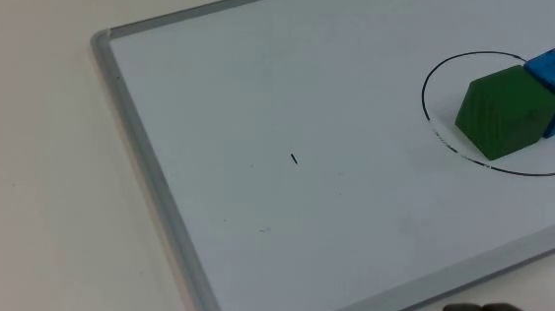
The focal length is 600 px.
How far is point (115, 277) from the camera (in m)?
0.437
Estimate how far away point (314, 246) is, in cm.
44.9
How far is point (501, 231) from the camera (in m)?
0.455
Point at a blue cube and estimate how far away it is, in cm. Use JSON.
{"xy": [536, 65], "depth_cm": 49.7}
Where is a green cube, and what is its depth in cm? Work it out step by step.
Location: (508, 109)
Endpoints: (475, 80), (535, 141)
Apparent span = √((535 - 475)² + (141 - 80)²) = 86 px
Actual span ≈ 7.4 cm
Distance = focal length · actual span / apparent span = 600 · 7.4 / 86 = 51.6 cm
